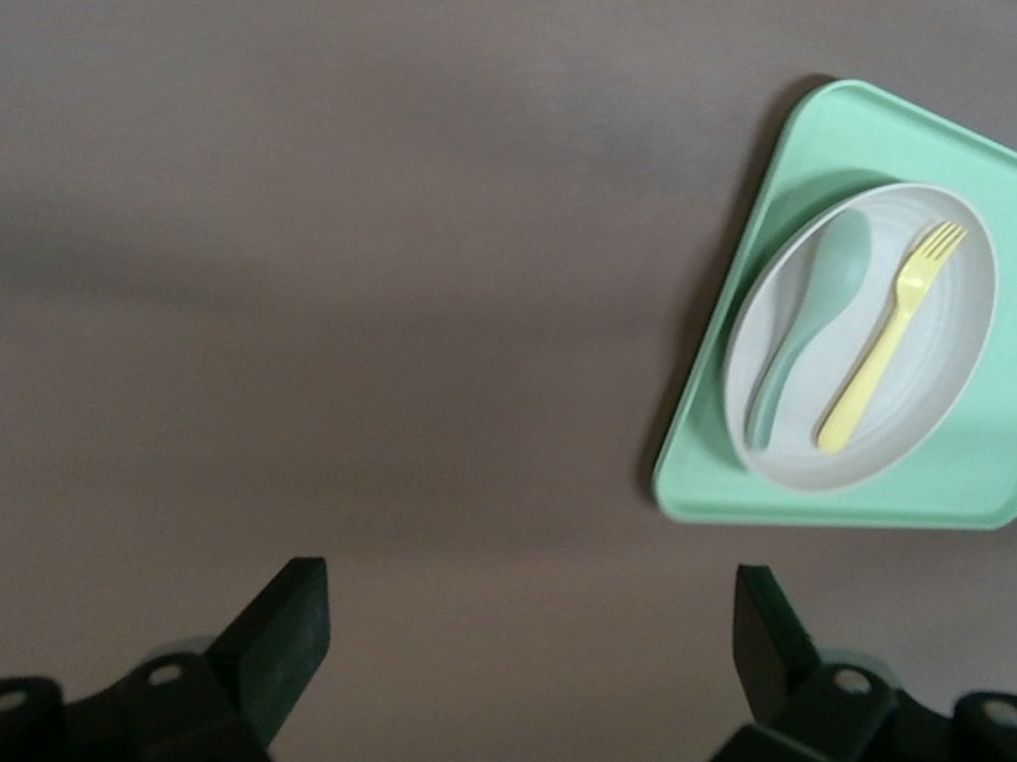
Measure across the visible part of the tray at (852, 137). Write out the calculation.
Real size ≈ 27.1 cm
Edge pixels: (844, 524), (992, 140)
Size in the image = √((992 − 844)² + (524 − 140)²) = 412 px
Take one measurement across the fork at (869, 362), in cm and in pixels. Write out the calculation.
Real size ≈ 15.7 cm
Edge pixels: (821, 448), (949, 221)
Size in the image = √((949 − 821)² + (448 − 221)²) = 261 px
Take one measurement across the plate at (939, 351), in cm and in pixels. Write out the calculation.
Real size ≈ 19.5 cm
Edge pixels: (779, 484), (939, 187)
Size in the image = √((939 − 779)² + (484 − 187)²) = 337 px
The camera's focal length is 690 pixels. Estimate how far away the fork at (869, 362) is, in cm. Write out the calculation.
Distance from the camera = focal length × real size / size in the image = 690 × 15.7 / 261 = 41.5 cm
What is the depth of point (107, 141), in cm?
24.9
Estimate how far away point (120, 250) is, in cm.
26.4
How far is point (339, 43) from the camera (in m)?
0.266
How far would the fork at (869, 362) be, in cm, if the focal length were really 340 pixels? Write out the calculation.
Distance from the camera = focal length × real size / size in the image = 340 × 15.7 / 261 = 20.5 cm
